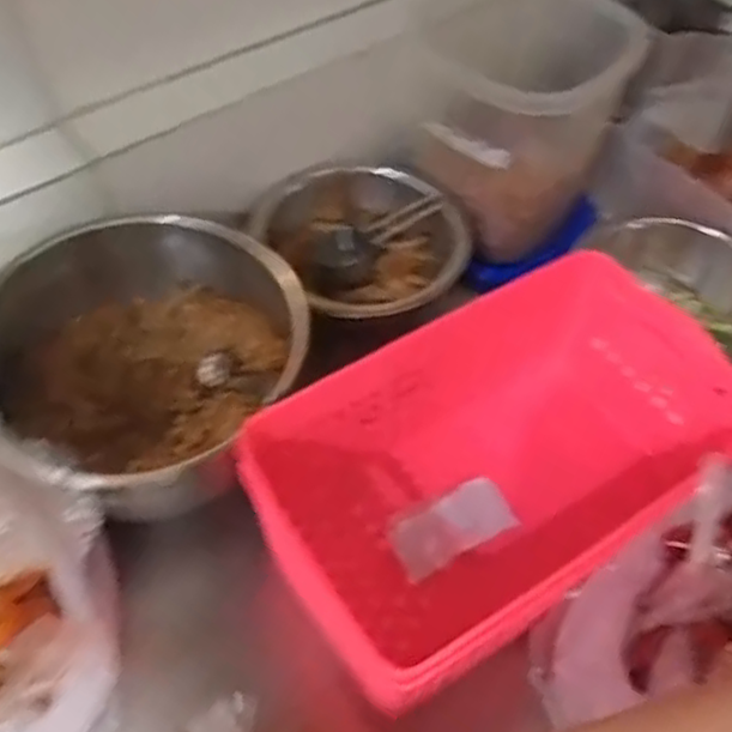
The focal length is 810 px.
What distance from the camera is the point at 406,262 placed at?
0.687m

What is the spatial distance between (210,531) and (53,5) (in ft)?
1.282

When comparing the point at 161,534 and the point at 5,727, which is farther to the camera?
the point at 161,534

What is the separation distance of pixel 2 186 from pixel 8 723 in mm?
358

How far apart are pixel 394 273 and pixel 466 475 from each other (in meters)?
0.195

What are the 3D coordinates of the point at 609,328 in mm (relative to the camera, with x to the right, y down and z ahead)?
(167, -25, 553)

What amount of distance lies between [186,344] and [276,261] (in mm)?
121

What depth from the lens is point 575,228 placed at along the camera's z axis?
80.4 centimetres

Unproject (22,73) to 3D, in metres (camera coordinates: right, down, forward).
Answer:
(-0.230, -0.195, 0.543)

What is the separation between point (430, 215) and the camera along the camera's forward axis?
69.6 centimetres

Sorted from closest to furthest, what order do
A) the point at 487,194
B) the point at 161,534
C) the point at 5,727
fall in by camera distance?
the point at 5,727 < the point at 161,534 < the point at 487,194

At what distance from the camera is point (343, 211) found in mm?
724

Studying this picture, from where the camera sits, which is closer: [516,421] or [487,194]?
[516,421]

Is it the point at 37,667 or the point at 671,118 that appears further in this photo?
the point at 671,118

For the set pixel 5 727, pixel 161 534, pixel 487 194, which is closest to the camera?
pixel 5 727

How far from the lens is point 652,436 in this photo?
0.558 metres

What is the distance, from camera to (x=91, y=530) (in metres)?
0.458

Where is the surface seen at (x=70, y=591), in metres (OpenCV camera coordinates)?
(-0.159, 0.121, 0.443)

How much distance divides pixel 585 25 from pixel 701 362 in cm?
34.6

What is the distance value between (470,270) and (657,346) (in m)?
0.218

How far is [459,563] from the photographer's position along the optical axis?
52.6cm

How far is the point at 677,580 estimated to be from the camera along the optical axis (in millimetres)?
437

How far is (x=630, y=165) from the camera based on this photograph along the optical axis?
0.733 m
